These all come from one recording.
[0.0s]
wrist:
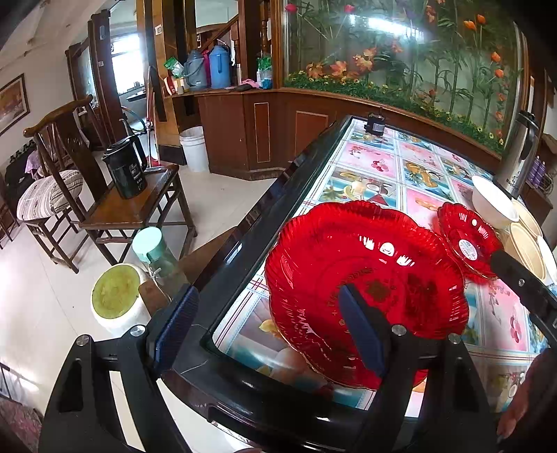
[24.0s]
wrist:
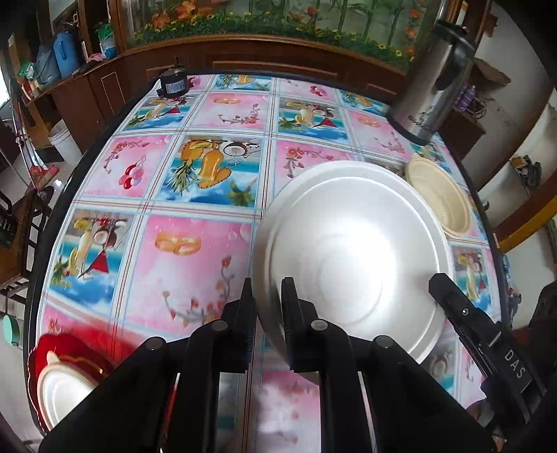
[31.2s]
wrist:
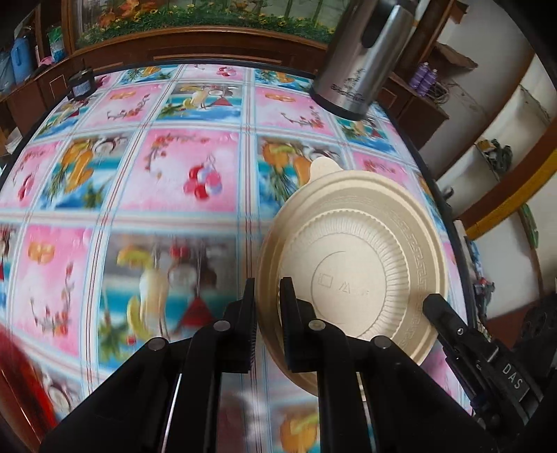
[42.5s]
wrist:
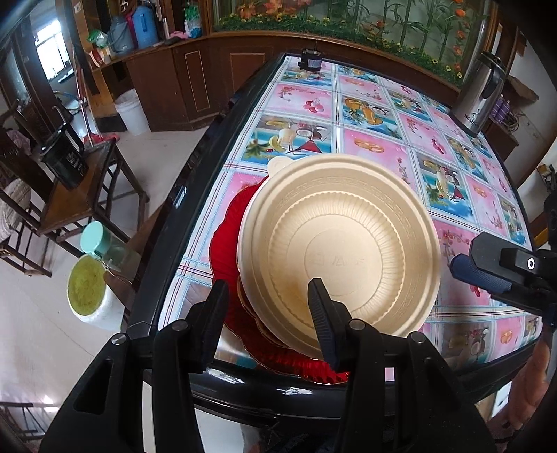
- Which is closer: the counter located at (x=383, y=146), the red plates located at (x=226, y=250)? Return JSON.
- {"estimate": "red plates"}
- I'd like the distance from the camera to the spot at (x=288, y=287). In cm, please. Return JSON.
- {"estimate_cm": 14.2}
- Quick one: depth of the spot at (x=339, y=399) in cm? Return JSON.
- {"estimate_cm": 14.6}
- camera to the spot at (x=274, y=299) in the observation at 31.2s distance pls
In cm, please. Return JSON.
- {"estimate_cm": 10.7}
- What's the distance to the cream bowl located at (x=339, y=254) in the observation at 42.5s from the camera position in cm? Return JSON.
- {"estimate_cm": 15.7}
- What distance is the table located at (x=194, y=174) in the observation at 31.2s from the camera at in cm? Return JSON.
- {"estimate_cm": 21.5}
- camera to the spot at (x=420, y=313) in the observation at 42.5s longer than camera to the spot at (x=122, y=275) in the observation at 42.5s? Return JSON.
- {"estimate": false}
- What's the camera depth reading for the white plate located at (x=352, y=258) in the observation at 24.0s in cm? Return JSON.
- {"estimate_cm": 16.0}
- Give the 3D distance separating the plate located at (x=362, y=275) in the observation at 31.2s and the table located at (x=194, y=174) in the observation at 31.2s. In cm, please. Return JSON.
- {"estimate_cm": 18.9}
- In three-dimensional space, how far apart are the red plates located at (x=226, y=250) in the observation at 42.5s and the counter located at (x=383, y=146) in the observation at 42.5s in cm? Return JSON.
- {"estimate_cm": 31.7}
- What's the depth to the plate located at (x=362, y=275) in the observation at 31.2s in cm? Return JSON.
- {"estimate_cm": 15.7}
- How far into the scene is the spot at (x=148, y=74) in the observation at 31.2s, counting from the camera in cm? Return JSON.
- {"estimate_cm": 31.0}
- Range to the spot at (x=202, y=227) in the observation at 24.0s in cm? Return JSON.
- {"estimate_cm": 23.1}
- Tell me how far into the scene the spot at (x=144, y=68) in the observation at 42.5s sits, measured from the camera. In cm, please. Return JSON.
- {"estimate_cm": 98.6}
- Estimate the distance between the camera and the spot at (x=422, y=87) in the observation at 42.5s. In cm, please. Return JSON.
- {"estimate_cm": 88.2}
